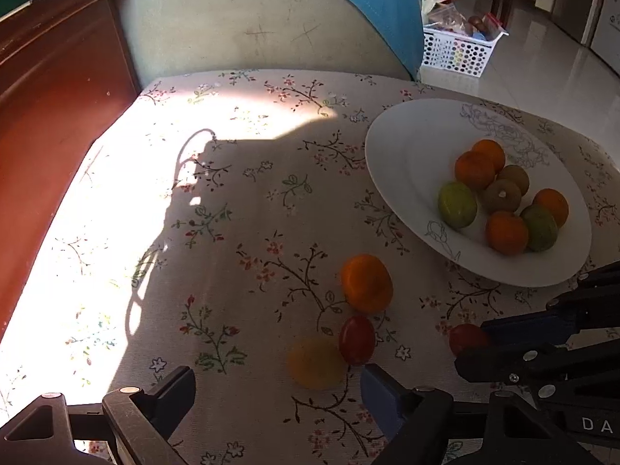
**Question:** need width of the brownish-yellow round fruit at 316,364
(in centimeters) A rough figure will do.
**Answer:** Around 3 cm, I'd say.

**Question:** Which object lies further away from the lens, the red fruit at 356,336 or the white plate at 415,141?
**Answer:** The white plate.

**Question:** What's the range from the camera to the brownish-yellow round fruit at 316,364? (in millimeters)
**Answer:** Estimated at 175 mm.

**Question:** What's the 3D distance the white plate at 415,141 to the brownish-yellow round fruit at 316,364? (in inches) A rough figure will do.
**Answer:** roughly 8 in

